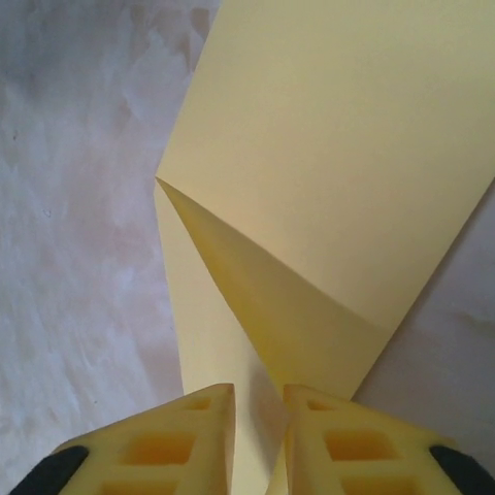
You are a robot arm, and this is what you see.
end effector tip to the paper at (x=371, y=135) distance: 7.0 cm
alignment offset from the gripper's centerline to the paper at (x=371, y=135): 2.8 cm to the right; 5.5 cm up
